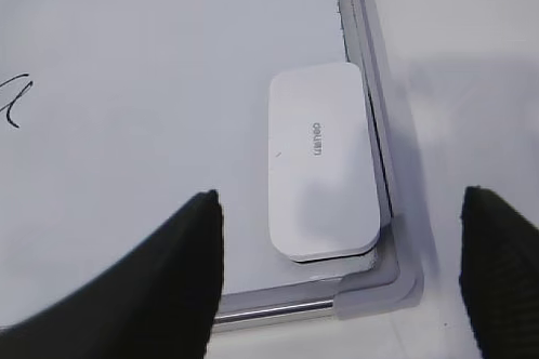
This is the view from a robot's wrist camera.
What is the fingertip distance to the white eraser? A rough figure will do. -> About 17 centimeters.
